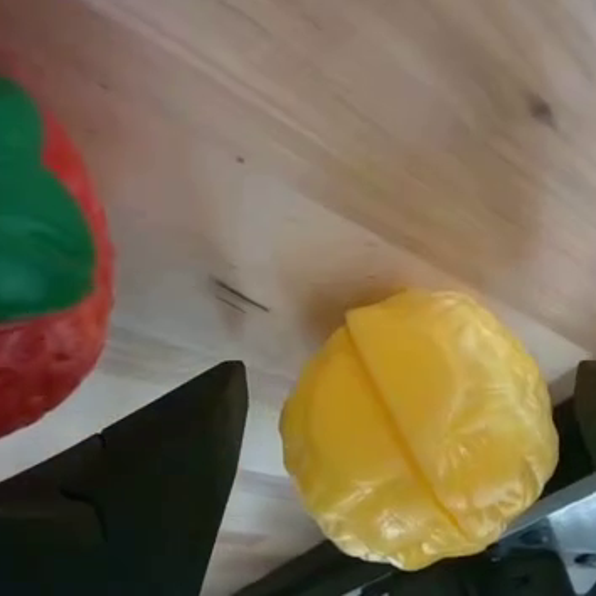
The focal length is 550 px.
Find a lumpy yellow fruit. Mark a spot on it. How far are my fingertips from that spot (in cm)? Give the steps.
Where the fingertips would meet: at (426, 384), depth ≈ 10.9 cm
Lumpy yellow fruit: at (420, 433), depth ≈ 8.0 cm
Ahead = object depth − fingertip depth = 8.0 − 10.9 = -2.9 cm
Right of the fingertips ≈ -0.4 cm
Down from the fingertips ≈ 0.2 cm
Straight-line distance = √(ahead² + right² + down²) = √((-2.9)² + (-0.4)² + 0.2²) = 2.9 cm
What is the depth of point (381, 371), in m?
0.09
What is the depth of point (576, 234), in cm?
10.5
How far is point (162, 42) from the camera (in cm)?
6.7
